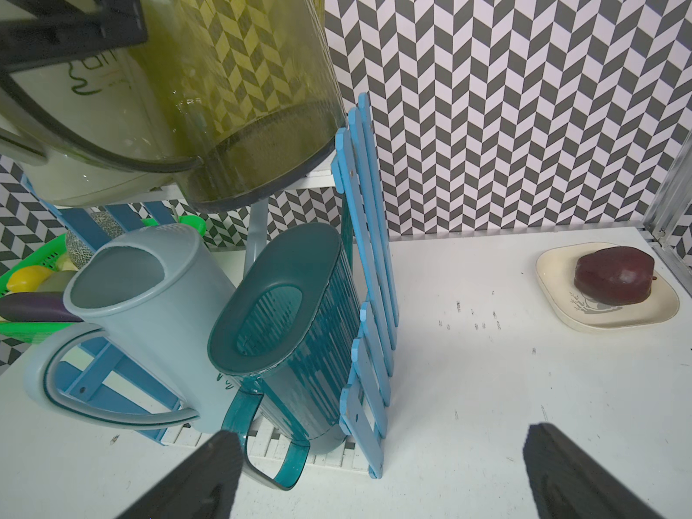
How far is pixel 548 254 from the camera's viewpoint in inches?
18.54

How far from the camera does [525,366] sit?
14.31 inches

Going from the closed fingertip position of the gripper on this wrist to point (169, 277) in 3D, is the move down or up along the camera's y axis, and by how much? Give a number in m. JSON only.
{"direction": "up", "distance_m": 0.040}

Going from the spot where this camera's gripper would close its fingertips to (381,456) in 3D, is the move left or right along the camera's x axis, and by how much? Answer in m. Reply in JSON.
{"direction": "right", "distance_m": 0.036}

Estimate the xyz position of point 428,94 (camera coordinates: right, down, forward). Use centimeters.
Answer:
(12.6, -23.2, 44.2)

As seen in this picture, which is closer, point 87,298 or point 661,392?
point 87,298

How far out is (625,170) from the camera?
1.510 feet

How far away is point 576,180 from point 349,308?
466mm

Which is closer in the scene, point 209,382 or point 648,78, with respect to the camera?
point 209,382

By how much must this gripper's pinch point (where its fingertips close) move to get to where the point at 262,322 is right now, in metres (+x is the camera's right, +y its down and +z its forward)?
(-0.075, -0.001, 0.160)

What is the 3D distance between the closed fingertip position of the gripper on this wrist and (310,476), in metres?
0.284

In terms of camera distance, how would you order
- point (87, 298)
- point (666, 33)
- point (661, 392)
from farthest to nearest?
point (666, 33)
point (661, 392)
point (87, 298)

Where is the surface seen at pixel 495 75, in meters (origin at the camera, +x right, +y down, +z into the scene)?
(0.213, -0.243, 0.413)

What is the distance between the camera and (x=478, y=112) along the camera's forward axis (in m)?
0.446

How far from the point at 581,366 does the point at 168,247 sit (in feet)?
1.550

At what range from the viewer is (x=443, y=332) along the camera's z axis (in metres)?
0.420

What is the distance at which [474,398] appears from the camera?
34.8 centimetres

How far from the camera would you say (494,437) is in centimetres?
31.5

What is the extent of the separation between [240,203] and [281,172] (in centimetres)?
3.3

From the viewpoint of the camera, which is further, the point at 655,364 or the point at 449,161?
the point at 449,161

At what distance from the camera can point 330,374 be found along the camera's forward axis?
0.251m

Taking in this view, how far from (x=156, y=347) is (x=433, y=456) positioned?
0.294 m

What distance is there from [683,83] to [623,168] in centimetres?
11.5

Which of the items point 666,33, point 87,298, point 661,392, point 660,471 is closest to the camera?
point 87,298

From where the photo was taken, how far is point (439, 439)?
32.3cm

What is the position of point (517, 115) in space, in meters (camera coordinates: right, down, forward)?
(0.260, -0.204, 0.440)

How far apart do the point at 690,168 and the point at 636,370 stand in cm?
32.2
